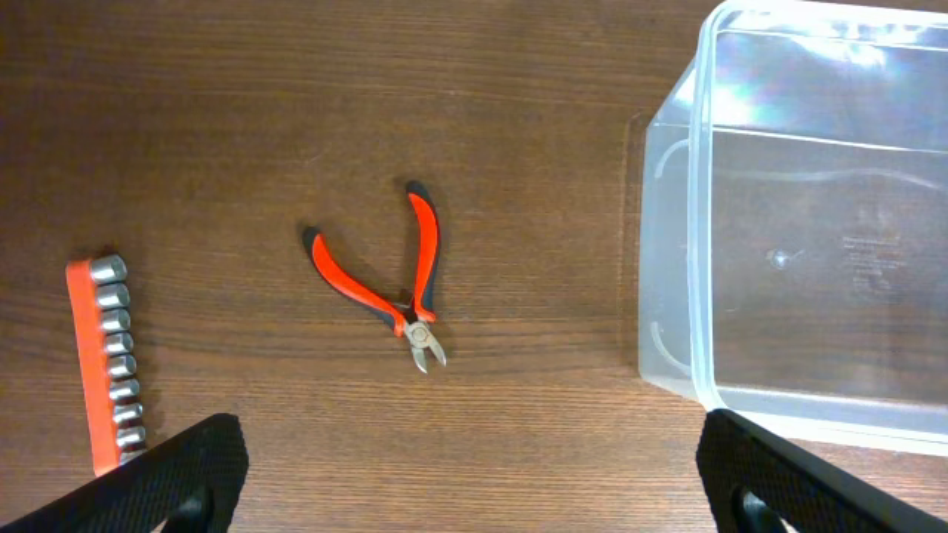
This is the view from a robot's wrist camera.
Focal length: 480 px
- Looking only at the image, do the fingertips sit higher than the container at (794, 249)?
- No
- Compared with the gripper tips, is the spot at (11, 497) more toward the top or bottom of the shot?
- Bottom
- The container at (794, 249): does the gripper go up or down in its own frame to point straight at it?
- Down
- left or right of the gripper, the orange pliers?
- Left
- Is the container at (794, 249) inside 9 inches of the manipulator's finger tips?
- No
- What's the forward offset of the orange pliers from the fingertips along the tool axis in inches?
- 6.4 inches
